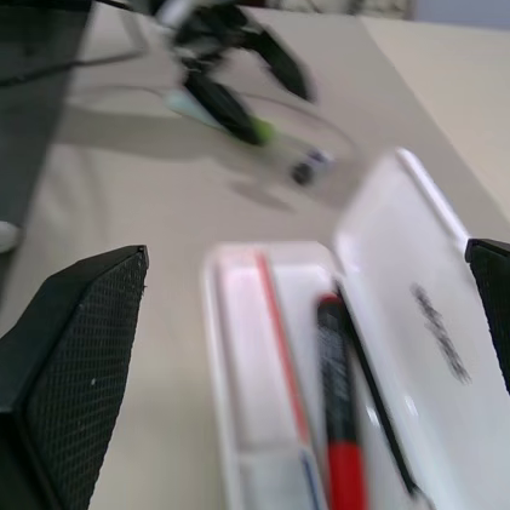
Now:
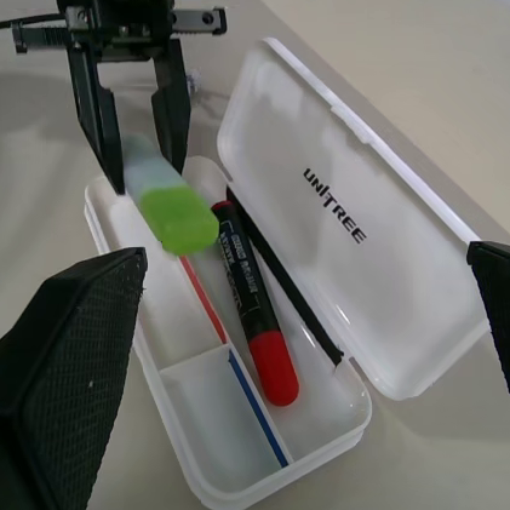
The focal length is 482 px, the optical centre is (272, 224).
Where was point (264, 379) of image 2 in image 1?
[335, 495]
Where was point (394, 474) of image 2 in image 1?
out of view
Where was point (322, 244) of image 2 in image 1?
[422, 367]
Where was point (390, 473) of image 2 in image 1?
out of view
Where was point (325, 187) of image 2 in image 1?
[434, 311]
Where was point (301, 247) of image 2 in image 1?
[399, 363]
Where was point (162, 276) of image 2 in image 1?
[259, 357]
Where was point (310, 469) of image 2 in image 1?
out of view
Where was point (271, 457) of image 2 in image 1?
out of view
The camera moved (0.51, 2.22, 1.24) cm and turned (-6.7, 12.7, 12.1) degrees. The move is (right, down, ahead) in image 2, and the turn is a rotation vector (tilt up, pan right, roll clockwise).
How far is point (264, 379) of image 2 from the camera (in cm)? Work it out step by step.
Same point in image 1: (335, 495)
Lens distortion: small
With the camera's turn undone = (335, 495) rotated by (6.7, -12.7, -12.1) degrees = (274, 415)
Parallax in y = 415 - 379 = 36 px
Pixels from centre = 415 - 224 = 191 px
Depth = (focal length × move down - pixels from centre × move ahead) / parallax = (482 × 2.22 - 191 × 1.24) / 36 = (1070.04 - 236.84) / 36 = 833.2 / 36 = 23.1 cm
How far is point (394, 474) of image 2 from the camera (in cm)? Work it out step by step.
Same point in image 1: out of view, so can't triangulate
Depth ≈ 21.3 cm
